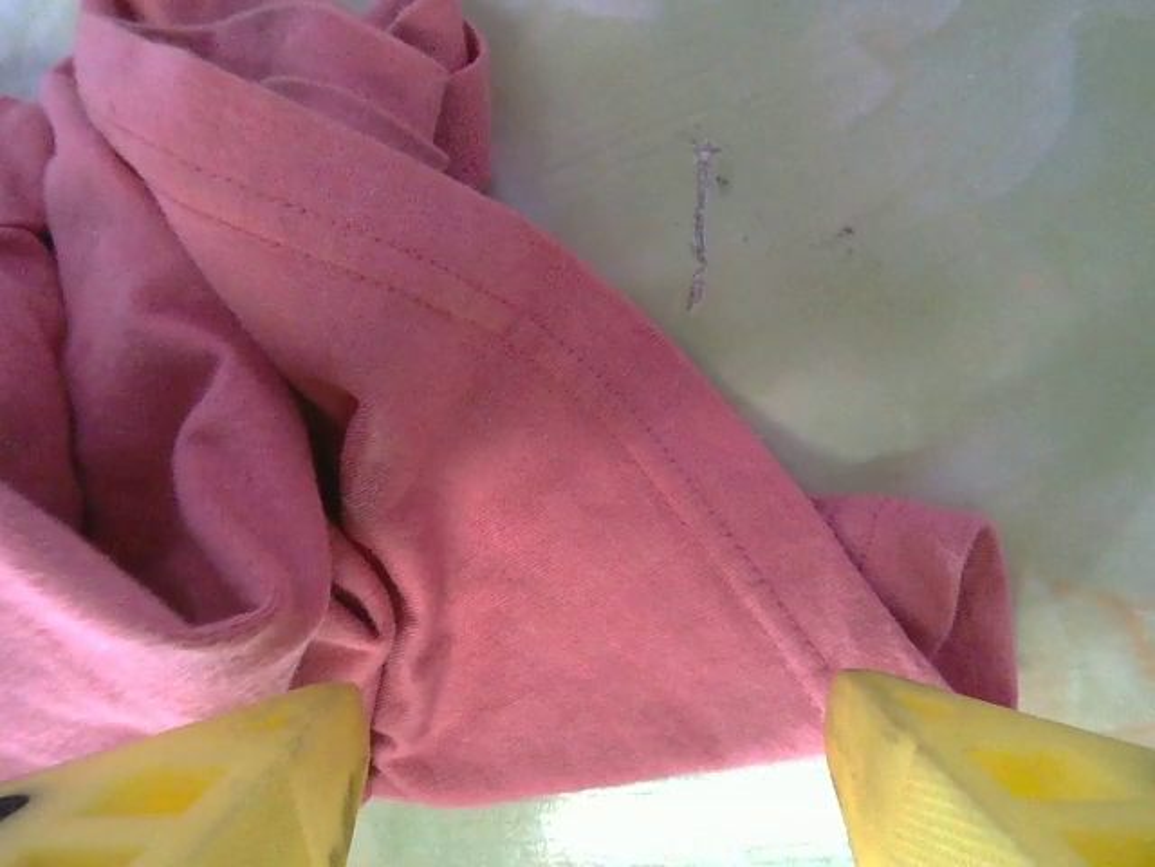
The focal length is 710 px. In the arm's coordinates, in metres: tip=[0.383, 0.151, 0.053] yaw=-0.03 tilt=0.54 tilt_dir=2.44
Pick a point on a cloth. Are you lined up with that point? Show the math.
Cloth: at (334, 428)
Spot straight below the gripper: (685, 613)
Gap right in the image ≈ -0.057 m
Gap up in the image ≈ 0.035 m
Image right, in the arm's axes = (cos(yaw), sin(yaw)) = (cos(-0.03), sin(-0.03)) = (1.000, -0.030)
Image up, in the arm's axes = (-sin(yaw), cos(yaw)) = (0.030, 1.000)
Move = gap right × image right + gap up × image up = -0.057 × (1.000, -0.030) + 0.035 × (0.030, 1.000) = (-0.056, 0.037) m
New position = tip + move = (0.383, 0.151) + (-0.056, 0.037) = (0.327, 0.188) m
Distance to move = √((-0.056)² + 0.037²) = 0.067 m
Lined up (within 0.02 m)? 0.067 ≥ 0.02, so no
